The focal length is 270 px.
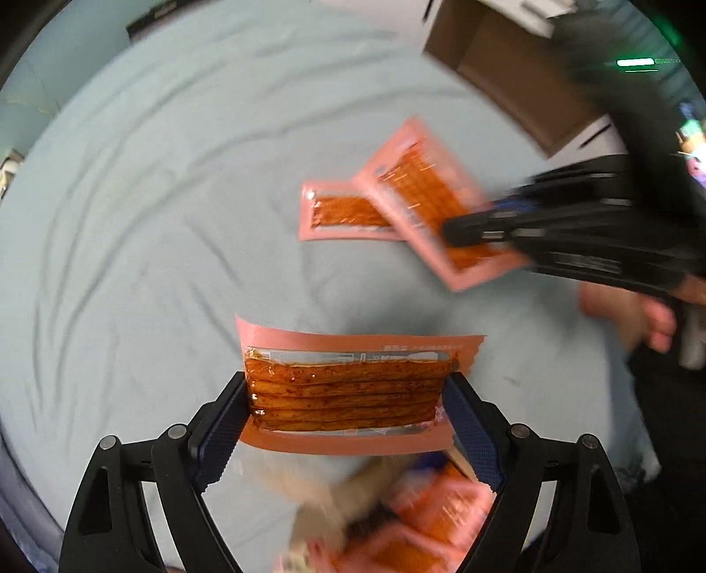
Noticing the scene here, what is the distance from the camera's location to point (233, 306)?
266 mm

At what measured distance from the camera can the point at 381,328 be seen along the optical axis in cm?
28.1

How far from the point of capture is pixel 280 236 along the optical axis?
277mm

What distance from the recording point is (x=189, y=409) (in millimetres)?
241

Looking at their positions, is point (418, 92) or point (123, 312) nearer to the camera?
point (123, 312)

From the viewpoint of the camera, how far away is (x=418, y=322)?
0.288m

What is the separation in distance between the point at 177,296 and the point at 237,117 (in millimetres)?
235

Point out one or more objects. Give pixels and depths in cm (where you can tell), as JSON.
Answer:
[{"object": "blue bed sheet", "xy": [154, 220], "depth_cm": 25.7}, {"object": "brown cabinet", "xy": [498, 66]}]

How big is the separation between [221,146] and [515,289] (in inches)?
16.34

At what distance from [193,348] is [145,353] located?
6.6cm

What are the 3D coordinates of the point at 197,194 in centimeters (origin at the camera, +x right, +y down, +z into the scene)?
(-17.6, -12.3, 26.2)

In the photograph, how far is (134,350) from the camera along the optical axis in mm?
239

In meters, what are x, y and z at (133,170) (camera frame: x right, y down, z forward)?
(-0.290, -0.174, 0.248)

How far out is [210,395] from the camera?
24.8cm

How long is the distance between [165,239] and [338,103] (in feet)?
0.913

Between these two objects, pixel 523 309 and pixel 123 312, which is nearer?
pixel 123 312

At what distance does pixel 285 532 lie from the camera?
0.760ft
